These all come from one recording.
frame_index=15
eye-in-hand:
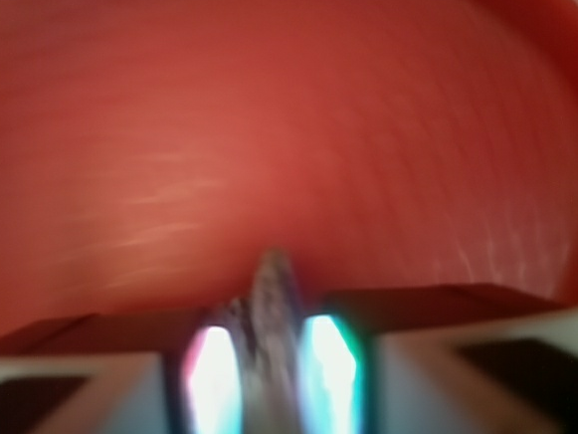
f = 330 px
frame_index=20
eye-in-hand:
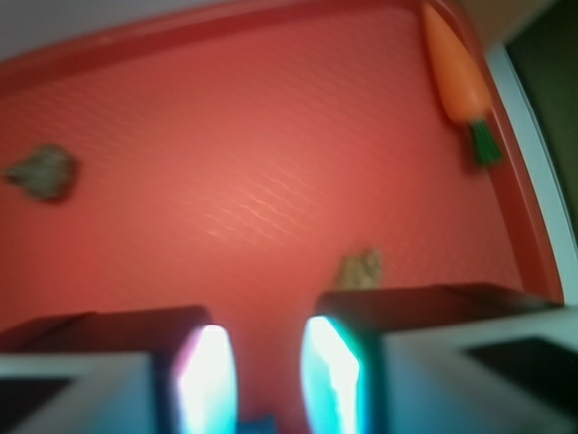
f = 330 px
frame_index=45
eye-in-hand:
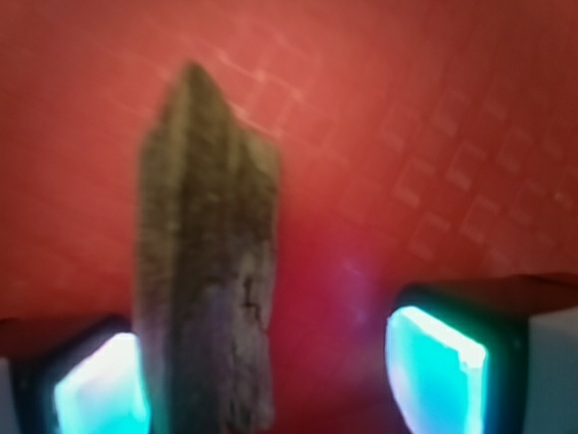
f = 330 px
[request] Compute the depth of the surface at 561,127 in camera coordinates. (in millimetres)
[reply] 82
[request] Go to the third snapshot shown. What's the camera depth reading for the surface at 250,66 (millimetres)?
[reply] 73
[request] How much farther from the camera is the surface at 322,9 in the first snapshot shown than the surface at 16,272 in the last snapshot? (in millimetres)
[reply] 23
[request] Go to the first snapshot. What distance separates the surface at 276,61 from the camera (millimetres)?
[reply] 90
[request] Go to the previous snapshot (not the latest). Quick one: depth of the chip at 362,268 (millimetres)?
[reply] 215
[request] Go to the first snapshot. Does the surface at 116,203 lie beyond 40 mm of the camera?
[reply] yes
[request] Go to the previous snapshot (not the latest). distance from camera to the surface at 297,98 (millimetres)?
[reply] 225
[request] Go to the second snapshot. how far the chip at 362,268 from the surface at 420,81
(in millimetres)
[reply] 140
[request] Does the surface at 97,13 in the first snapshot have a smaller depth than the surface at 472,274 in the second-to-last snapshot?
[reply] yes
